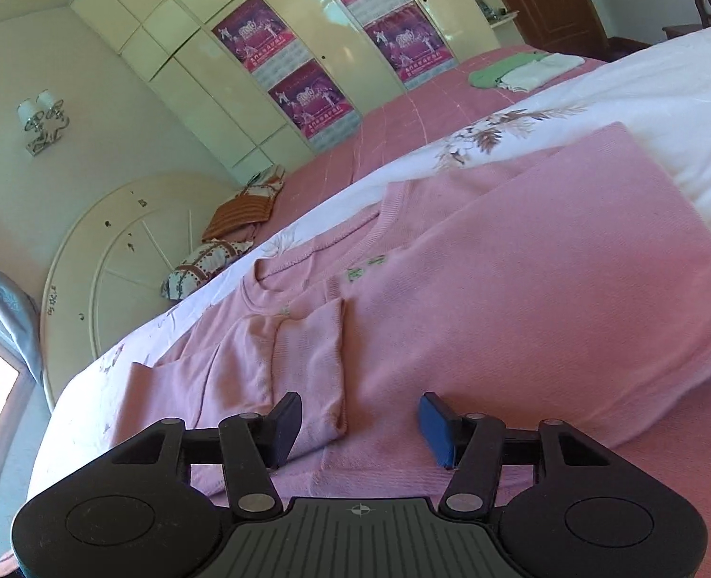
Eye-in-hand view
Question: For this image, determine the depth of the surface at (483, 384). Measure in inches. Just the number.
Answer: 5.4

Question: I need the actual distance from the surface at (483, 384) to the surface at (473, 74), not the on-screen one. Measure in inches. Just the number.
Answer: 54.5

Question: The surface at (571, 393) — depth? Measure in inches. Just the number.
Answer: 4.3

